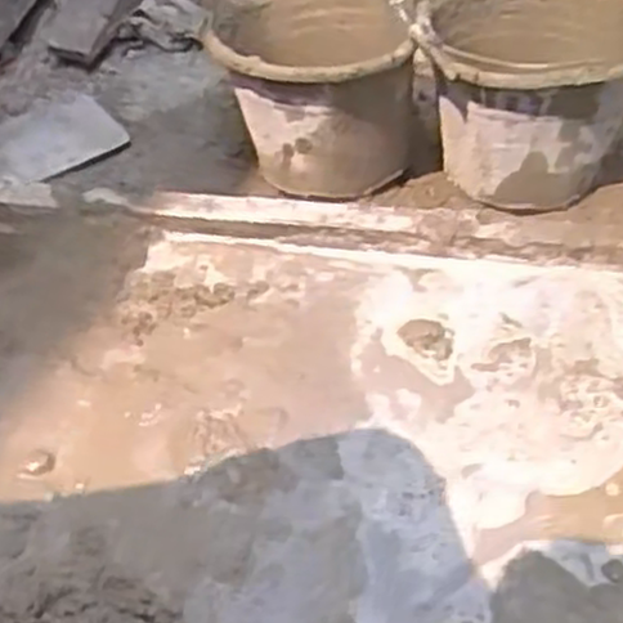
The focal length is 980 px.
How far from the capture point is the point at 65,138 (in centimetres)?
139.4

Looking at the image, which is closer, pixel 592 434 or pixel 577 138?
pixel 592 434

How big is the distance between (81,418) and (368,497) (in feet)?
0.878

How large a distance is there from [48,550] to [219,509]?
140mm

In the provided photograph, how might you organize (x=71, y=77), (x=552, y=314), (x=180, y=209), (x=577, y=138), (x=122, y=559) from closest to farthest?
(x=122, y=559), (x=552, y=314), (x=180, y=209), (x=577, y=138), (x=71, y=77)

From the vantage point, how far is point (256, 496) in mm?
828

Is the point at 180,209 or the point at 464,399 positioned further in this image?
the point at 180,209

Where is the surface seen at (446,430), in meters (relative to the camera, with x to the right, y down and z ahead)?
(0.121, 0.107, 0.880)

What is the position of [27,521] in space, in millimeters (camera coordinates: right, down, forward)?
(-233, 173, 812)

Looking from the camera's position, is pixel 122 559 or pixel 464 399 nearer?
pixel 122 559

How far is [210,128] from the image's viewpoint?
1.423m

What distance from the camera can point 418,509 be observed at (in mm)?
823

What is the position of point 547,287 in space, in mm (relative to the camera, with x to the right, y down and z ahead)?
(244, -25, 1009)

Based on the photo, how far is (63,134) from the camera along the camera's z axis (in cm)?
139.9

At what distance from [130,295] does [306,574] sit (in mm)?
388

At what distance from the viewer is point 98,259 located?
3.552 feet

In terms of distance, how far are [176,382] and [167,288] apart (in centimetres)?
13.7

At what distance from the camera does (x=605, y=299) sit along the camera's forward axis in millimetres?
994

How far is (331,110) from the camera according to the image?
1163 mm

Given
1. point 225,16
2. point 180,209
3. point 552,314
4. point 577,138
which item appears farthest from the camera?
point 225,16

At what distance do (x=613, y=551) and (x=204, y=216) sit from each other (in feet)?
1.811

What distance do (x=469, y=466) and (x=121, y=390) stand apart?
322 mm

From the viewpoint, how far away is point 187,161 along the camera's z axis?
138.7 centimetres
